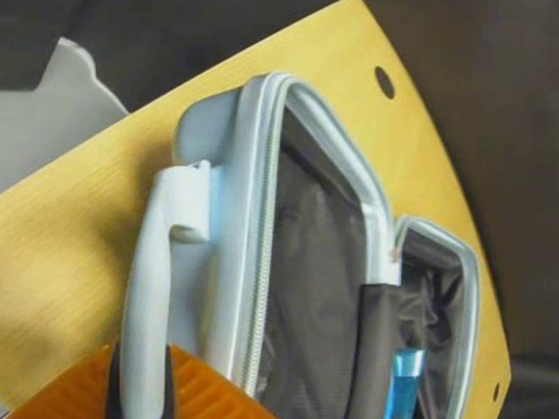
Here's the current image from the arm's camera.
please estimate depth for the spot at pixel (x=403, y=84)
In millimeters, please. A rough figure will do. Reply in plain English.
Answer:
Looks like 683 millimeters.
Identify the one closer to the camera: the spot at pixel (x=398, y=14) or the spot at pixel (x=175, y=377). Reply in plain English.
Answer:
the spot at pixel (x=175, y=377)
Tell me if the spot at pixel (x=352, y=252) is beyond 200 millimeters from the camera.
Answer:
Yes
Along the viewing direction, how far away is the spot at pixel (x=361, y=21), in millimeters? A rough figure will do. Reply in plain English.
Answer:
I'd estimate 632 millimeters.
